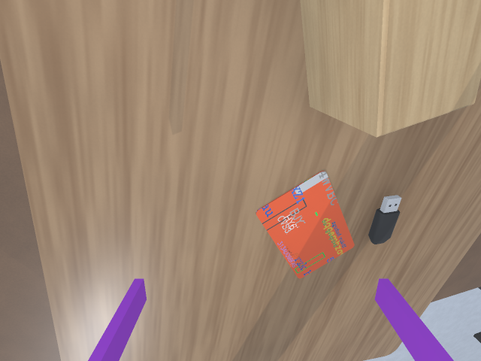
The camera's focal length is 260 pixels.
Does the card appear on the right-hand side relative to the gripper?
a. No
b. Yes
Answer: b
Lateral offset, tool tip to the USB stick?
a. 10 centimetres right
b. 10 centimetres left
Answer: a
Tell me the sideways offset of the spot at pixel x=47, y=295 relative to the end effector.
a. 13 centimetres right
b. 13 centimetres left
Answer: b
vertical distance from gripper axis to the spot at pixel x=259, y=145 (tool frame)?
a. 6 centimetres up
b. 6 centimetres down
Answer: a
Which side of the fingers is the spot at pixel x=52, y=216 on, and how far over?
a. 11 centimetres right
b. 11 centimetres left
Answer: b
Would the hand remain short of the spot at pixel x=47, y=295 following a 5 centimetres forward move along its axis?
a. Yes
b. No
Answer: b
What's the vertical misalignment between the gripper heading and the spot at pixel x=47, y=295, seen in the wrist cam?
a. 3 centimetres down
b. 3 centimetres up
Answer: a
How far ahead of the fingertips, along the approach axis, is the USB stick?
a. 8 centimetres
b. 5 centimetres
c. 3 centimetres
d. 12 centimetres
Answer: a
